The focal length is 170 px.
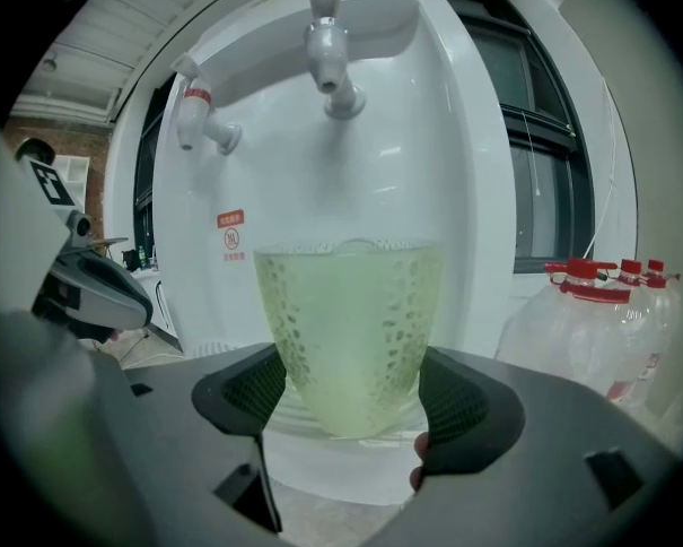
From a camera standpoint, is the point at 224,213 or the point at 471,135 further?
the point at 224,213

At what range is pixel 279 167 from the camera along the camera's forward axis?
0.115 meters

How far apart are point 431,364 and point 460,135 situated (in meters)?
0.118

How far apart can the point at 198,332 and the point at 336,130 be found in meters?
0.261

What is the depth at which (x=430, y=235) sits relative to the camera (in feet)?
0.329

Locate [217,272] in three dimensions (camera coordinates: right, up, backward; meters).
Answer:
(-0.123, -0.001, -0.149)

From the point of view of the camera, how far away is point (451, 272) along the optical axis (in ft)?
0.310

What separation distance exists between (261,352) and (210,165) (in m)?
0.179

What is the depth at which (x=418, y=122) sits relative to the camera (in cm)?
8.5

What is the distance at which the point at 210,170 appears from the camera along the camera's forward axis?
0.129 meters

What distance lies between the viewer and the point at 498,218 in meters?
0.067

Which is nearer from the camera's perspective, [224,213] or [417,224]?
[417,224]

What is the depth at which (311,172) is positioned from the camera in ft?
0.363

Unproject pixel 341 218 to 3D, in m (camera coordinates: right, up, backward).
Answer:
(0.000, 0.038, -0.113)

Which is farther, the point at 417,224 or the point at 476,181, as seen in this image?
the point at 417,224

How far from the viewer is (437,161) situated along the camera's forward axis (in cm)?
8.7

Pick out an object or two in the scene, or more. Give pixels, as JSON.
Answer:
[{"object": "red-handled tap", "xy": [200, 121]}, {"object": "pale green translucent cup", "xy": [347, 330]}]

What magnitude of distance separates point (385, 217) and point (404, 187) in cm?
2.4
